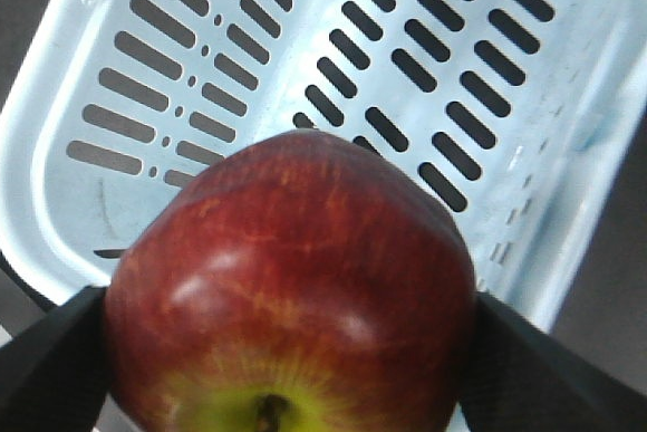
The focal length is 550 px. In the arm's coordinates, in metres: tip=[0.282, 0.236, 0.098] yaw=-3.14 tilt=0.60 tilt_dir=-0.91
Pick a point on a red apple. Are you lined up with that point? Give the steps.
Red apple: at (290, 298)
Spot straight below the gripper: (293, 334)
Gap right in the picture ≈ 0.011 m
Gap up in the picture ≈ 0.010 m
Picture right, in the arm's axes = (cos(yaw), sin(yaw)) = (cos(-3.14), sin(-3.14)) = (-1.000, -0.002)
Picture up, in the arm's axes = (-sin(yaw), cos(yaw)) = (0.002, -1.000)
Move = gap right * picture right + gap up * picture up = 0.011 * (-1.000, -0.002) + 0.010 * (0.002, -1.000) = (-0.011, -0.010) m
Target = tip + move = (0.282, 0.236) + (-0.011, -0.010) = (0.271, 0.226) m
Length of the move = sqrt((-0.011)^2 + (-0.010)^2) = 0.015 m
Lined up (within 0.02 m)? 0.015 < 0.02, so yes
